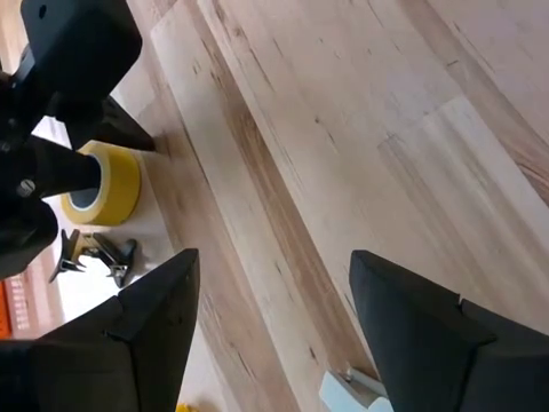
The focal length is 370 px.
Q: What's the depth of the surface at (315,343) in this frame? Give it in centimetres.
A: Approximately 18.3 centimetres.
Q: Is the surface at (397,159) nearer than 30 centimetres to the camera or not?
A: yep
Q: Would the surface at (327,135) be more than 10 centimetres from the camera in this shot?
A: yep
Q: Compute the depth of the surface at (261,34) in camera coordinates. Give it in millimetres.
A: About 216 millimetres.
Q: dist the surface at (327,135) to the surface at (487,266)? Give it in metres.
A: About 0.090 metres apart.
